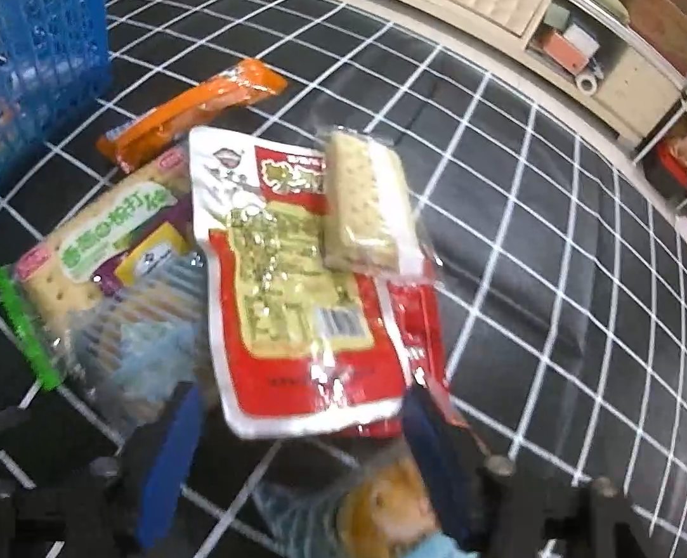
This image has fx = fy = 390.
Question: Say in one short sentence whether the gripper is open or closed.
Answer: The gripper is open.

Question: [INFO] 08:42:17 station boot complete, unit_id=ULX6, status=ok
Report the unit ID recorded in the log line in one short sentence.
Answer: The unit ID is ULX6.

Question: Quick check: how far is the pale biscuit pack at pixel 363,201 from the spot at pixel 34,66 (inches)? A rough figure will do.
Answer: approximately 7 inches

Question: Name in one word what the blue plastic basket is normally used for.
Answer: Storage

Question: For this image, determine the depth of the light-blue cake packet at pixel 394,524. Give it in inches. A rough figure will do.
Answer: approximately 4 inches

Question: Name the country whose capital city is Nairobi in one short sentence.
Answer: Nairobi is the capital of Kenya.

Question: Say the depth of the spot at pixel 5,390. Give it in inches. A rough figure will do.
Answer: approximately 5 inches

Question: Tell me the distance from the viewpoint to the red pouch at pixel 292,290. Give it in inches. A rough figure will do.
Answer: approximately 6 inches

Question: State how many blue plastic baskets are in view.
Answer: Just one

